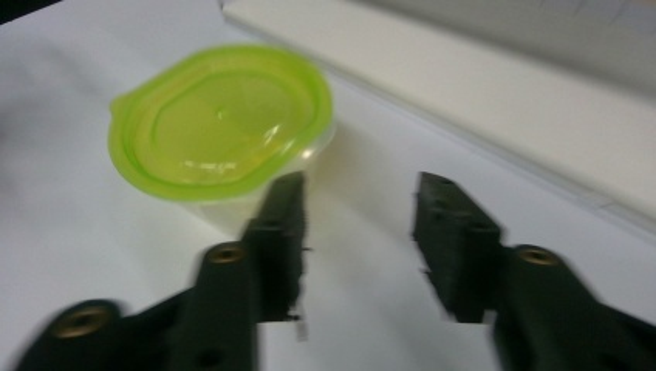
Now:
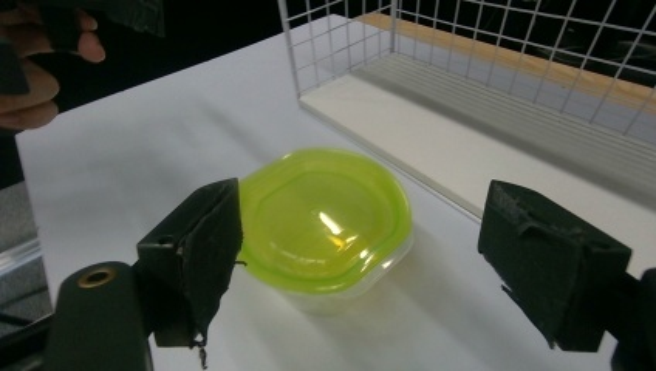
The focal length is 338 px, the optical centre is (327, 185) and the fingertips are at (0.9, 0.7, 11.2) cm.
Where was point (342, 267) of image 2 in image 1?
[252, 168]
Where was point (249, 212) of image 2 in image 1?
[146, 124]
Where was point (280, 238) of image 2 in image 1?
[183, 148]
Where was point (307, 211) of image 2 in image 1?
[213, 115]
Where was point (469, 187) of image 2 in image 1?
[422, 89]
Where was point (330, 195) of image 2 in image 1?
[240, 95]
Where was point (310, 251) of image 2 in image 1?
[217, 156]
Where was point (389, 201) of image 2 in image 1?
[308, 91]
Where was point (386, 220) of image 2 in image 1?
[304, 110]
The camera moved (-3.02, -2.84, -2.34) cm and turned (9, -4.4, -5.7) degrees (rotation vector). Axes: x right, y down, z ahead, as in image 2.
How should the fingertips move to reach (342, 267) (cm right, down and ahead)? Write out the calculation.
In image 1: (252, 168)
Lens distortion: small
Corrected for the turn = (252, 168) rotated by (-9, 4.4, 5.7) degrees = (278, 215)
Disparity in x = 278 - 342 = -64 px
Pixels from centre = 278 - 327 = -49 px
Depth = (focal length * move right - pixels from centre * move ahead) / disparity = (338 * (-3.02) - (-49) * (-2.34)) / (-64) = (-1020.76 - 114.66) / (-64) = -1135.42 / (-64) = 17.7 cm
Right of the camera = (x - centre x) * depth / focal length = (342 - 327) * 17.7 / 338 = 0.8 cm
Down from the camera = (y - centre y) * depth / focal length = (267 - 185) * 17.7 / 338 = 4.3 cm
Offset = (right, down, depth) - fingertips = (0.8, 4.3, 17.7) - (0.9, 0.7, 11.2) = (-0.1, 3.6, 6.5) cm
Would closing now pinch that exact spot? no
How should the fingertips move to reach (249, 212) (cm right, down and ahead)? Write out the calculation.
In image 1: (146, 124)
Lens distortion: small
Corrected for the turn = (146, 124) rotated by (-9, 4.4, 5.7) degrees = (185, 164)
Disparity in x = 185 - 249 = -64 px
Pixels from centre = 185 - 327 = -142 px
Depth = (focal length * move right - pixels from centre * move ahead) / disparity = (338 * (-3.02) - (-142) * (-2.34)) / (-64) = (-1020.76 - 332.28) / (-64) = -1353.04 / (-64) = 21.1 cm
Right of the camera = (x - centre x) * depth / focal length = (249 - 327) * 21.1 / 338 = -4.9 cm
Down from the camera = (y - centre y) * depth / focal length = (212 - 185) * 21.1 / 338 = 1.7 cm
Offset = (right, down, depth) - fingertips = (-4.9, 1.7, 21.1) - (0.9, 0.7, 11.2) = (-5.8, 1.0, 9.9) cm
Would closing now pinch that exact spot? no
